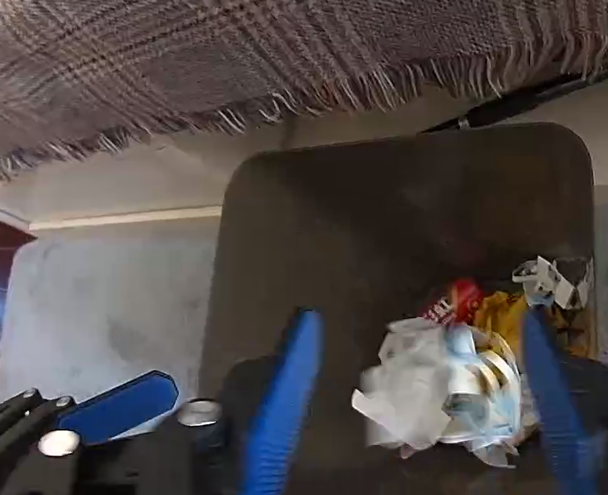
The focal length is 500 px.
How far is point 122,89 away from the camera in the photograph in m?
0.27

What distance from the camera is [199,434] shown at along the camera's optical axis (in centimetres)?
8.2

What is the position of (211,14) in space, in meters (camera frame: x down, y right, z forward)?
(-0.097, -0.044, 0.195)

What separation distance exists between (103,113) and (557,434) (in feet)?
0.99

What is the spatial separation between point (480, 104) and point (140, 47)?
0.28m

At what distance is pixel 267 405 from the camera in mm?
92

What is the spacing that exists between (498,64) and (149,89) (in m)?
0.19

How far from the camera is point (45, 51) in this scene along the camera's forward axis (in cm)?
23.2

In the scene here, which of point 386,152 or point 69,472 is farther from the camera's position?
point 386,152

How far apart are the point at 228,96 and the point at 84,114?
112 millimetres

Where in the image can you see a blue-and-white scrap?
(488, 394)

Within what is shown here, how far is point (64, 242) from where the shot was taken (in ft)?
2.60

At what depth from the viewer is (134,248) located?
2.227ft

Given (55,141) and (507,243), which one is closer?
(507,243)

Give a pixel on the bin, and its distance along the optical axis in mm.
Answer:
(399, 193), 223 mm

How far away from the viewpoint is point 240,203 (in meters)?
0.27

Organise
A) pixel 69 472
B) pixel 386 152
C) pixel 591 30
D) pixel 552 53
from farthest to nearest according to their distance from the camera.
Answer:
pixel 386 152, pixel 552 53, pixel 591 30, pixel 69 472

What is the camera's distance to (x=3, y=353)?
0.85m

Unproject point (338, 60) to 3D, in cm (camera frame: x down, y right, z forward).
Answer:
(-8.5, 1.4, 21.5)
